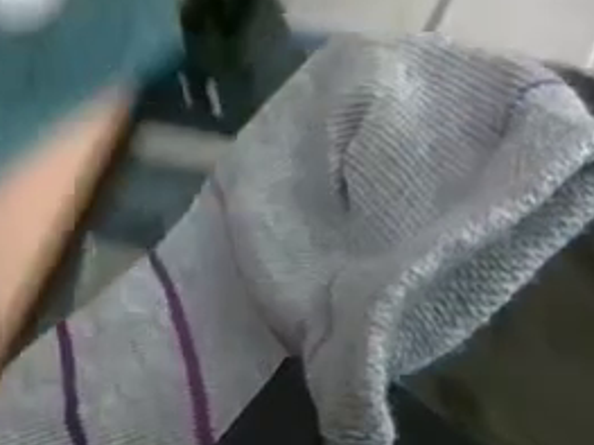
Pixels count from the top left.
Which is more close to camera, the spot at pixel 281,353 or the spot at pixel 256,48? -> the spot at pixel 281,353
Which is more close to camera, the spot at pixel 28,245 or the spot at pixel 342,326? -> the spot at pixel 342,326
Which is more close to camera, the spot at pixel 407,297 or the spot at pixel 166,53? -> the spot at pixel 407,297
Tell me the distance from the viewpoint to the spot at pixel 50,299. -> roughly 370 mm
Q: distance between the spot at pixel 50,299 and the spot at pixel 28,245? -> roughly 35 mm
